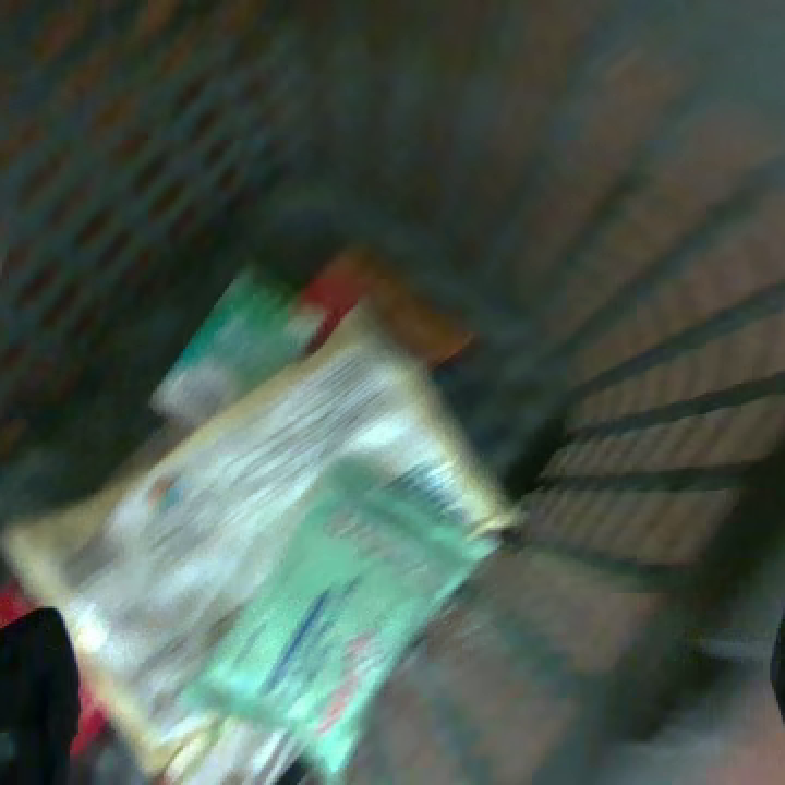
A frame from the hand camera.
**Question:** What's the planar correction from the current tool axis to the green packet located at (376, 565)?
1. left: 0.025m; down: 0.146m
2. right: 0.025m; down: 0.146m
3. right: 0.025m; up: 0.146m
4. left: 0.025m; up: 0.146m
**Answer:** 1.

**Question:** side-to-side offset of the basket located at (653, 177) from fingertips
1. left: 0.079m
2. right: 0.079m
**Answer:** 2.

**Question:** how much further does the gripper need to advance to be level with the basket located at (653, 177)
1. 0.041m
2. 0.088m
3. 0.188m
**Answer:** 3.

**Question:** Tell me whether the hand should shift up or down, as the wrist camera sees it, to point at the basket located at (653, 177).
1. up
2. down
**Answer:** 1.

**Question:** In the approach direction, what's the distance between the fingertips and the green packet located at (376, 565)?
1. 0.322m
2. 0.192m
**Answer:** 2.

